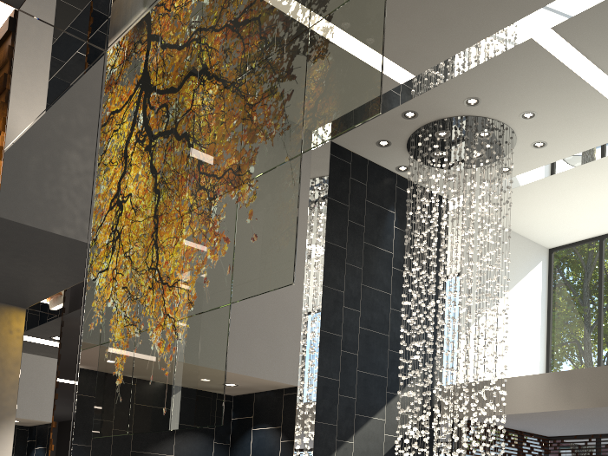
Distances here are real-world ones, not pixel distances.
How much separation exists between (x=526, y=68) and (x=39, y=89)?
6.68 m

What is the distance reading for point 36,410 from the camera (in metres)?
2.26

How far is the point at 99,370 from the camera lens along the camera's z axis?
437 cm

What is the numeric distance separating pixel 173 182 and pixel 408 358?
6443 mm

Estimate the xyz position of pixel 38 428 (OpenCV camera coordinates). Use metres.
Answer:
(-0.83, 0.60, 2.24)

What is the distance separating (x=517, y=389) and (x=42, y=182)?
8416 millimetres

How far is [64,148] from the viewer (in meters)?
2.58

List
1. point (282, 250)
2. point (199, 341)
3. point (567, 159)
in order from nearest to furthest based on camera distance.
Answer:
point (282, 250)
point (199, 341)
point (567, 159)

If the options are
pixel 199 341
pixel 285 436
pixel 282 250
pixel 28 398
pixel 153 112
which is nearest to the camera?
pixel 28 398

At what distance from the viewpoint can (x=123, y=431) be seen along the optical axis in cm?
396

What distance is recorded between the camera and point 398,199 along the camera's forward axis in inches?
416

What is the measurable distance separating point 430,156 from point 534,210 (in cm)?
230

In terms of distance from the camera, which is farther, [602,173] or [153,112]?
[602,173]

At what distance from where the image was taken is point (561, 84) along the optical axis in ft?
28.3

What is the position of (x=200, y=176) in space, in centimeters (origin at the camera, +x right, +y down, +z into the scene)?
(-52, -25, 400)

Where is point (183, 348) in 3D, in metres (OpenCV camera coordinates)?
(-0.60, 0.58, 3.70)

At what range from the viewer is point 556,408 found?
9.23 metres

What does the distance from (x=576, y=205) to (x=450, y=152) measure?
2.47 meters

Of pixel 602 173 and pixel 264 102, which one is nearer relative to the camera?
pixel 264 102

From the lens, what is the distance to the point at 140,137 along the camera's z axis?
4.67 m

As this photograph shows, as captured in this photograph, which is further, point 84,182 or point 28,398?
point 84,182

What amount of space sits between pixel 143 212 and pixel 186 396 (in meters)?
1.26

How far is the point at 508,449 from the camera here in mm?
10839
